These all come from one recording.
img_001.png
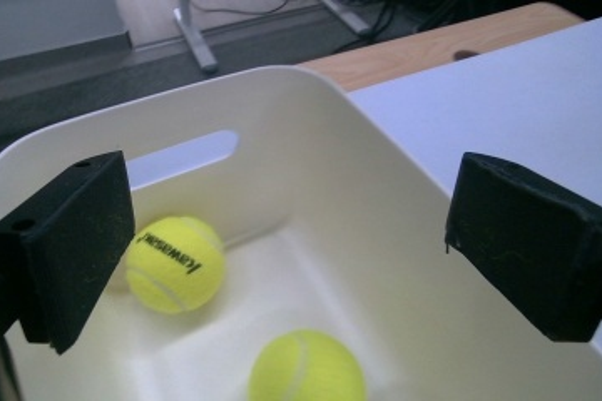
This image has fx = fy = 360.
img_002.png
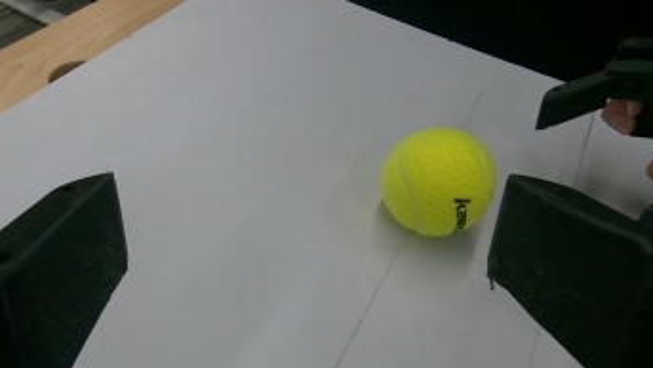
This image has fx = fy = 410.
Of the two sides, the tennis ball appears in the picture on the right.
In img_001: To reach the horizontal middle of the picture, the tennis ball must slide right.
